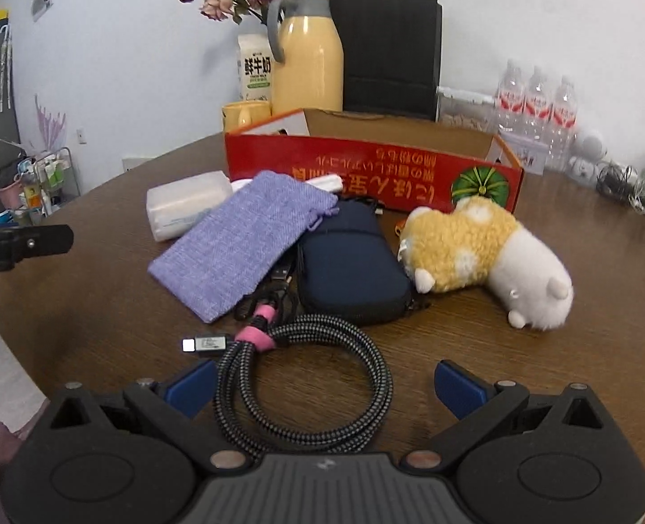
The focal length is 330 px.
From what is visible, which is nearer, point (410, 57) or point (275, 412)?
point (275, 412)

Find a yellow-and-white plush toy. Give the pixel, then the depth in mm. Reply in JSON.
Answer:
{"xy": [483, 255], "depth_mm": 211}

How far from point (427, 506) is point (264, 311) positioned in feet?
0.52

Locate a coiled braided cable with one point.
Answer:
[322,389]

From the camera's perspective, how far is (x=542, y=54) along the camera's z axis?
505mm

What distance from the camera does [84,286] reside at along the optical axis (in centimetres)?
24.0

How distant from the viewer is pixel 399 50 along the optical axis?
22.14 inches

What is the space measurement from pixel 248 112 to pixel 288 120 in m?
0.10

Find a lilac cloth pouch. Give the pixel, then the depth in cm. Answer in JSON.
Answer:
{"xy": [241, 246], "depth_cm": 25.7}

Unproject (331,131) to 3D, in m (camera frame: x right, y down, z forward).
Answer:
(0.015, -0.226, 0.544)

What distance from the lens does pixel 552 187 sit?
0.48m

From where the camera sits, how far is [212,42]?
0.81 meters

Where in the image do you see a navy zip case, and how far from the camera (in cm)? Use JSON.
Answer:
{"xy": [349, 265], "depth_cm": 21.6}

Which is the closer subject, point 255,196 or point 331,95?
point 255,196

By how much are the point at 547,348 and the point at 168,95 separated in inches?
48.57

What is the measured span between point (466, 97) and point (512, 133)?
4.96 inches

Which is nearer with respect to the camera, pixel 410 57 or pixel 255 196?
pixel 255 196

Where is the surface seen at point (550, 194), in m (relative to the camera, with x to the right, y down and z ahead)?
(0.379, -0.119, 0.454)

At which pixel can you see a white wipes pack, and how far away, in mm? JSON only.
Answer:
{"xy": [183, 204], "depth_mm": 286}

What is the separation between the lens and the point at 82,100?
1157mm

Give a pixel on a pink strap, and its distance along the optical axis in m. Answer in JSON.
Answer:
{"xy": [257, 334], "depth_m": 0.175}

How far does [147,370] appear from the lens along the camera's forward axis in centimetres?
17.4

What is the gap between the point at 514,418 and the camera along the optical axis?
0.07 m
